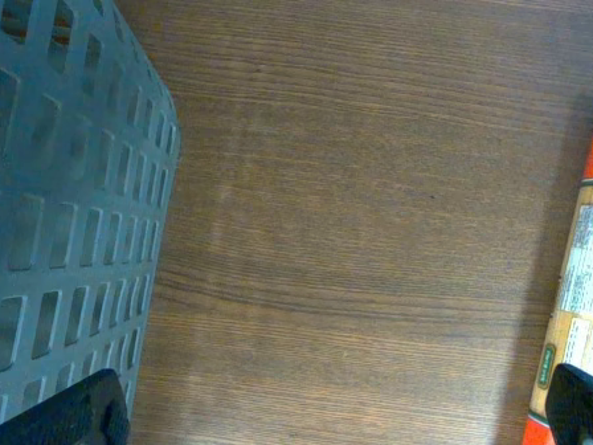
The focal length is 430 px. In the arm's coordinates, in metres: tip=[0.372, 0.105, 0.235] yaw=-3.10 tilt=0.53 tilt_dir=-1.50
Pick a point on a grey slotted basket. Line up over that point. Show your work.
Grey slotted basket: at (48, 125)
Spot straight below the gripper: (342, 304)
Gap right in the image ≈ -0.123 m
Gap up in the image ≈ 0.085 m
Image right, in the arm's axes = (cos(yaw), sin(yaw)) = (cos(-3.10), sin(-3.10)) = (-0.999, -0.042)
Image up, in the arm's axes = (-sin(yaw), cos(yaw)) = (0.042, -0.999)
Move = gap right * image right + gap up * image up = -0.123 * (-0.999, -0.042) + 0.085 * (0.042, -0.999) = (0.126, -0.080) m
New position = tip + move = (0.372, 0.105) + (0.126, -0.080) = (0.498, 0.025) m
Length of the move = sqrt(0.126^2 + (-0.080)^2) = 0.149 m
Already lined up (within 0.02 m)? 0.149 >= 0.02, so no
